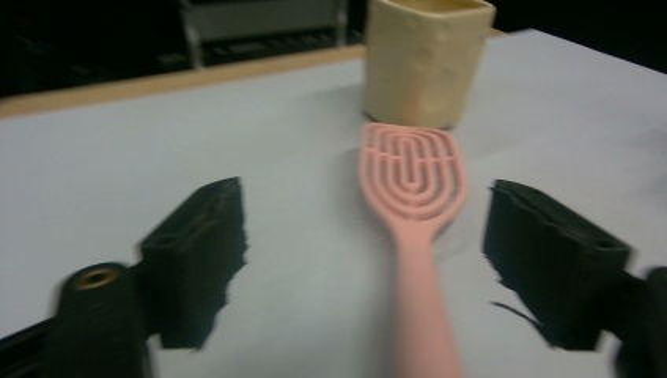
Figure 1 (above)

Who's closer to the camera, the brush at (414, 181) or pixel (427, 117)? I'd say the brush at (414, 181).
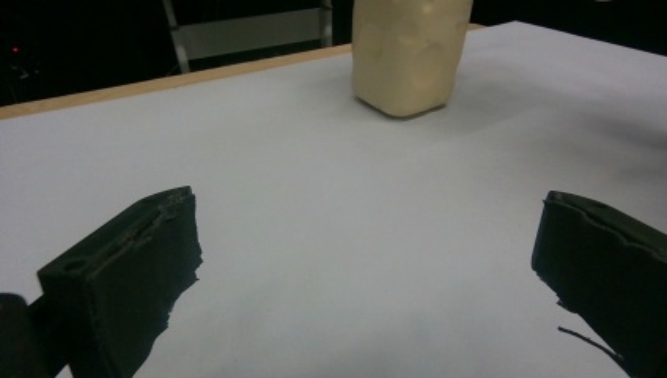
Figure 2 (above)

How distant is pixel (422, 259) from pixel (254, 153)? They're about 0.161 meters apart.
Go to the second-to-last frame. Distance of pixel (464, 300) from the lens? The camera is 0.201 meters from pixel (464, 300).
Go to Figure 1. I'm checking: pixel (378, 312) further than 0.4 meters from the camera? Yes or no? no
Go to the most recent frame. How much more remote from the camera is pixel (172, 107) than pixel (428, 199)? 0.112 meters, approximately.
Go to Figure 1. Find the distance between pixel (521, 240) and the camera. Maybe 0.081 meters.
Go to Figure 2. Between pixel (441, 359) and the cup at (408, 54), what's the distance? approx 0.227 meters
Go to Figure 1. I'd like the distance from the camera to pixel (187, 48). It's about 1.557 meters away.
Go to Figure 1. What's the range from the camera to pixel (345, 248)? Around 0.227 meters.
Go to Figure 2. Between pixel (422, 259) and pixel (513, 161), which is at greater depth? Pixel (513, 161) is farther.
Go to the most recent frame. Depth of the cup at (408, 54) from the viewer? Estimated at 0.280 meters.
